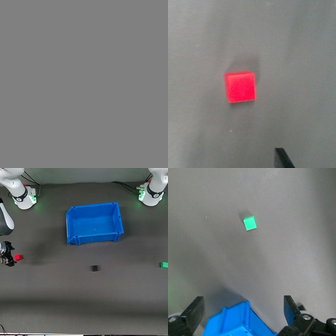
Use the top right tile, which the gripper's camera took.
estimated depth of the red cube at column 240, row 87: 23.9 centimetres
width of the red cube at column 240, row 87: 3.8 centimetres
